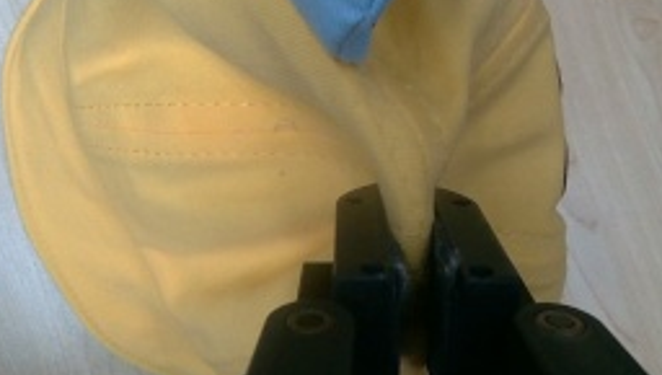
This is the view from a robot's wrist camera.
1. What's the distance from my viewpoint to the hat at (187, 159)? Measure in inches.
5.1
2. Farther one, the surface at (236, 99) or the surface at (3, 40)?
surface at (3, 40)
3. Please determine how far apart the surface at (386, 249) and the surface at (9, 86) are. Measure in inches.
7.0
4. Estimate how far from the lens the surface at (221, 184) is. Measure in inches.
5.1
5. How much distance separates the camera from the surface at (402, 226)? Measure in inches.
3.7
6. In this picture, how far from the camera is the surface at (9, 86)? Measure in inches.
8.1
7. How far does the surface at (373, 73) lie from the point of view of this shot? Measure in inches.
3.8
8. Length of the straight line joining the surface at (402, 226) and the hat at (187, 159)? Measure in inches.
2.3
